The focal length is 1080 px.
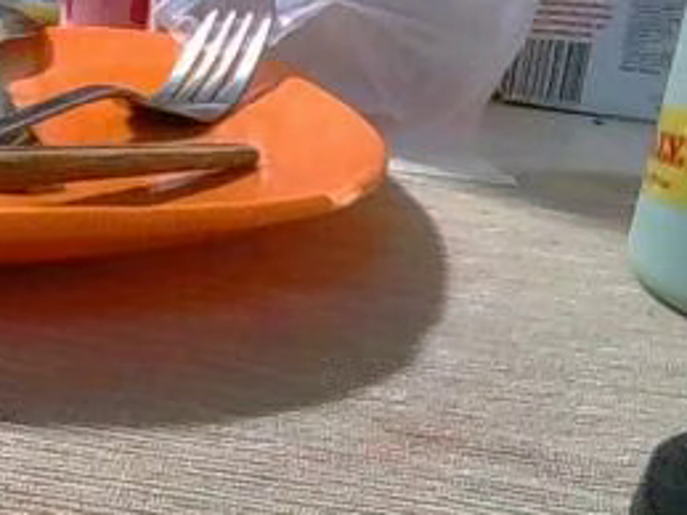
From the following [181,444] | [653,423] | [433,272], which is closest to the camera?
[181,444]

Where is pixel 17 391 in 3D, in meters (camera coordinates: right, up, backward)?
(-0.045, -0.018, -0.143)

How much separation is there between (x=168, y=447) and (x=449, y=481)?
0.118 feet

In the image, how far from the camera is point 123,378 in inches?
5.95

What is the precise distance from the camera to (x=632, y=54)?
16.73 inches

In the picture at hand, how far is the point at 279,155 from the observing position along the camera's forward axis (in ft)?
0.842

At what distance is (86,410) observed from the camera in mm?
141

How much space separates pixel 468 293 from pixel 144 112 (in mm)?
126

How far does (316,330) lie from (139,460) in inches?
2.15

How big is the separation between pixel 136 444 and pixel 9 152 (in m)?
0.081

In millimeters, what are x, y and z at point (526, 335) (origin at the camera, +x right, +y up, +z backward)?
(31, -14, -188)

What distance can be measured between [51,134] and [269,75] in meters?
0.080

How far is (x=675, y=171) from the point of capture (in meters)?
0.216

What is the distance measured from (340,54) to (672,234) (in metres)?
0.140

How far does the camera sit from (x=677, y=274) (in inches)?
8.42

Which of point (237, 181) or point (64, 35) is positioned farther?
point (64, 35)

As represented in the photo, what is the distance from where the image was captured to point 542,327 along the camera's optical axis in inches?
7.62

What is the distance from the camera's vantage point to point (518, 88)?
44.0 centimetres

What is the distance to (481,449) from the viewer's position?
5.72 inches

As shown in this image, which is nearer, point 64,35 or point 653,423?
point 653,423

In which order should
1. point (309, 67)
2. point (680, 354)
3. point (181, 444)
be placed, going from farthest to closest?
point (309, 67), point (680, 354), point (181, 444)

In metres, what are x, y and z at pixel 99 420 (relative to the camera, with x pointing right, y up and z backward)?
(-0.032, -0.021, -0.138)

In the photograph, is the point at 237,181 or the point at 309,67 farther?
the point at 309,67
